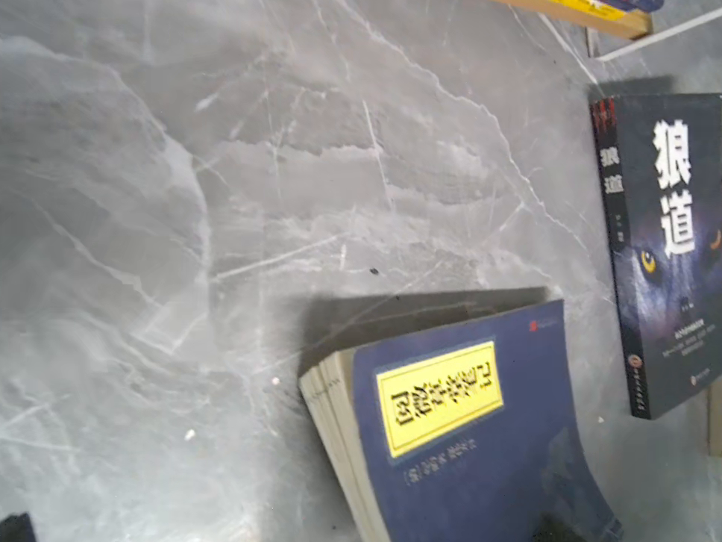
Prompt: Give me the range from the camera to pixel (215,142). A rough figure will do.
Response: around 19 cm

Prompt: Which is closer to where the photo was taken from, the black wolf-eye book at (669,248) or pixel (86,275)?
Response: pixel (86,275)

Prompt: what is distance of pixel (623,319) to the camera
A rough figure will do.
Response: around 39 cm

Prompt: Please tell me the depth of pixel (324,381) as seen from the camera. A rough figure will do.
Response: around 20 cm

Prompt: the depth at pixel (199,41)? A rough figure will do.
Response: around 19 cm

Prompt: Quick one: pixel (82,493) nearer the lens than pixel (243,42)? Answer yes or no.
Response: yes

